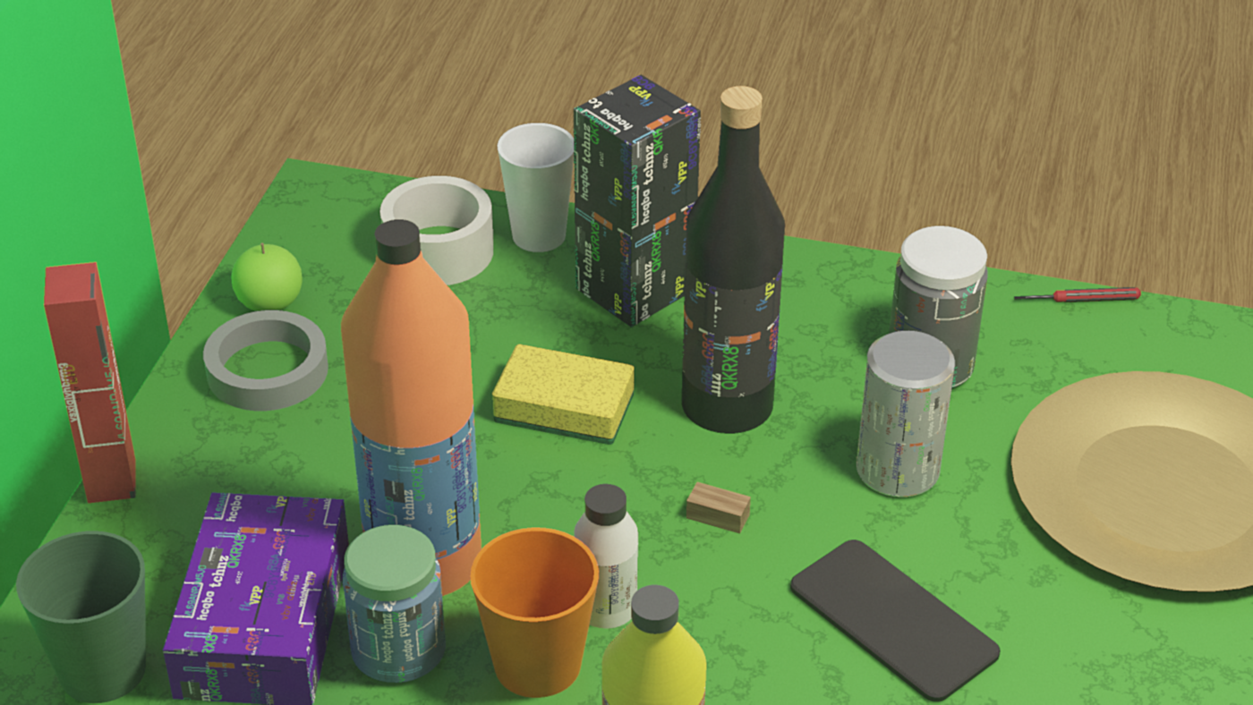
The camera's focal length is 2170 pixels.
> What is the distance between the bottle at 413,403 and the sponge at 563,394, measured point to point, in centimeters?
Around 27 cm.
> The sponge at 563,394 — depth, in centimeters?
Around 174 cm.
> distance camera the box at 90,381
(Unit: centimeters)
Around 161 cm.
> Please report the distance between the lens and the bottle at 413,403. (Unit: centimeters)
Around 149 cm.
> the depth at the cup at 537,183, in centimeters?
Around 188 cm.
